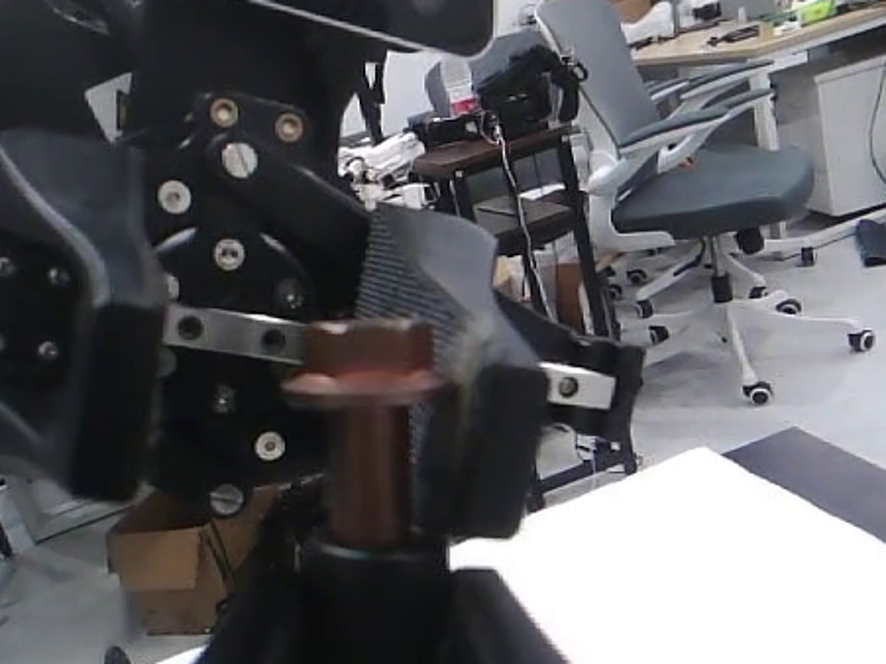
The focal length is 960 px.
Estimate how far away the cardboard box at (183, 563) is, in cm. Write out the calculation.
Physical size: about 29.8 cm
Edges: (111, 566), (244, 561)
Apparent size = sqrt((244 - 111)^2 + (566 - 561)^2) = 133 px
Distance from the camera = focal length * physical size / apparent size = 960 * 29.8 / 133 = 215.1 cm
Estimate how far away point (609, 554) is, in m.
0.71
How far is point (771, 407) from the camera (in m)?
2.40
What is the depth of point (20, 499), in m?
3.03
